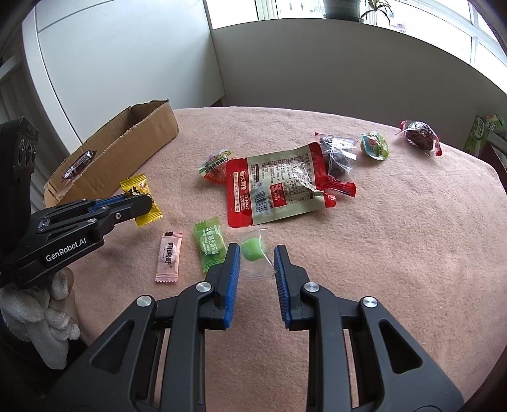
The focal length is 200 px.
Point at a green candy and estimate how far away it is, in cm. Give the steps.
Pixel: (252, 248)
Edge pixels: (248, 238), (257, 259)
Size in pixels = √((257 − 248)² + (259 − 238)²) = 23 px
Actual size ≈ 1.5 cm
Depth = focal length × actual size ÷ size in pixels = 200 × 1.5 ÷ 23 = 13.0 cm
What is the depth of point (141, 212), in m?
0.149
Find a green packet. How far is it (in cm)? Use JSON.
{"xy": [206, 232], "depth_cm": 16.3}
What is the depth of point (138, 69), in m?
0.373
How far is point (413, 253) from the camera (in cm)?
12.3
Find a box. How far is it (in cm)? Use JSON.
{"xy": [136, 133], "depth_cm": 23.1}
